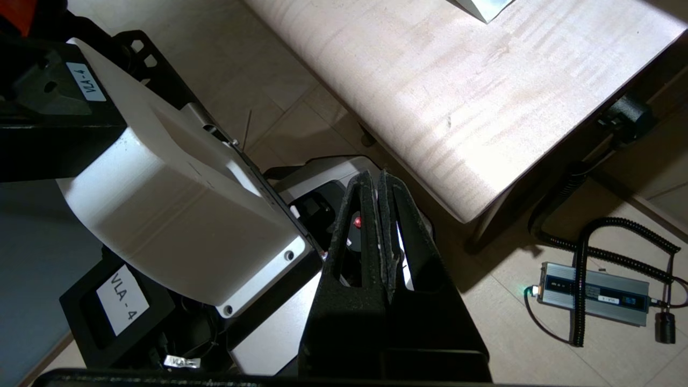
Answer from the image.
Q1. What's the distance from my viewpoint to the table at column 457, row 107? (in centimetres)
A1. Depth: 30.3 centimetres.

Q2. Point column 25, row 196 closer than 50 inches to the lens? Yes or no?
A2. yes

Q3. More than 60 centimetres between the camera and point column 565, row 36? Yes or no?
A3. no

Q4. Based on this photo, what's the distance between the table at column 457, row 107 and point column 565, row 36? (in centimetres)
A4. Looks like 10.9 centimetres.

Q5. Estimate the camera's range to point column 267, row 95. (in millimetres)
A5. About 1353 millimetres from the camera.

